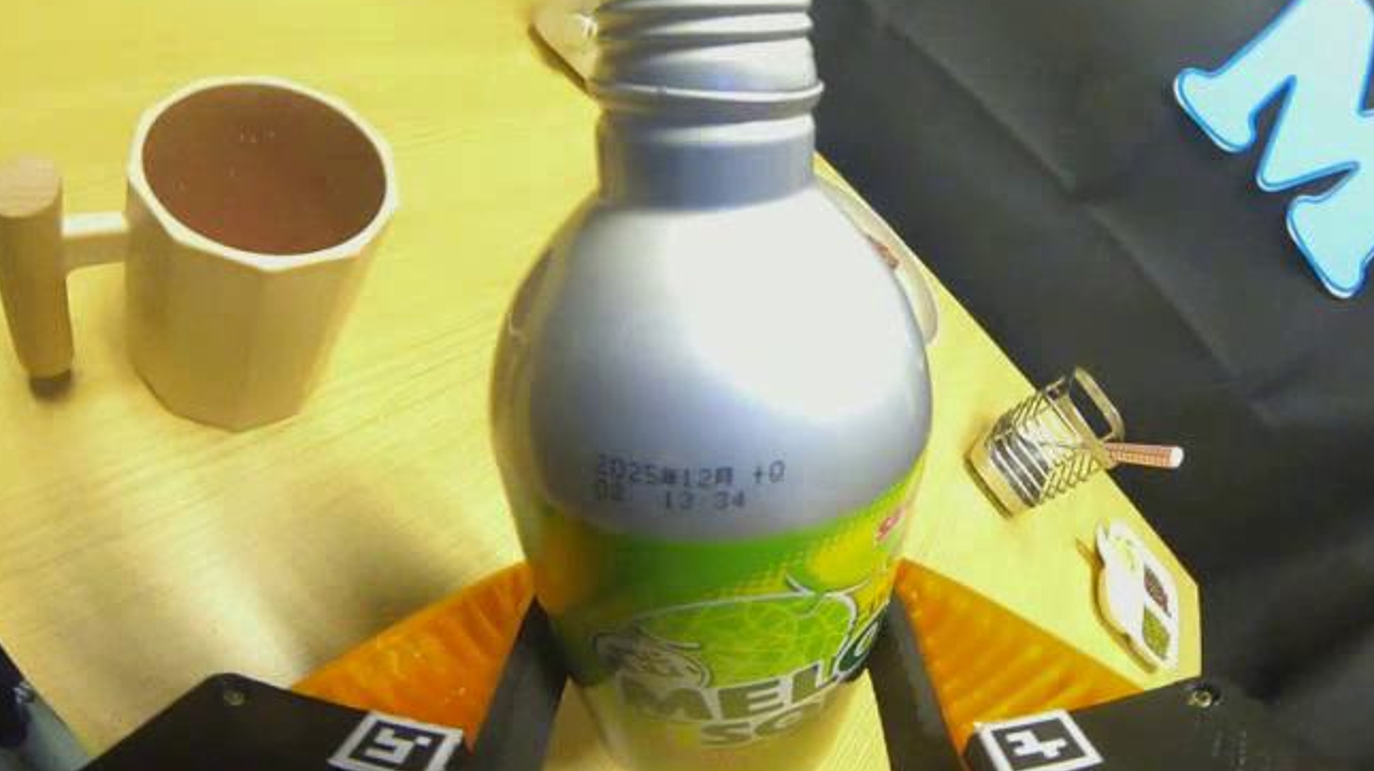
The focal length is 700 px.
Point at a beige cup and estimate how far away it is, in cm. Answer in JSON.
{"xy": [260, 184], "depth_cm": 22.9}
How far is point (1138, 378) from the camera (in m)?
0.690
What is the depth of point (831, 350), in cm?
8.1
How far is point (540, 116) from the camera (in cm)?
49.0
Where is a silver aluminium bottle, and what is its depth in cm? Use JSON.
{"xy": [706, 361], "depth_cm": 7.6}
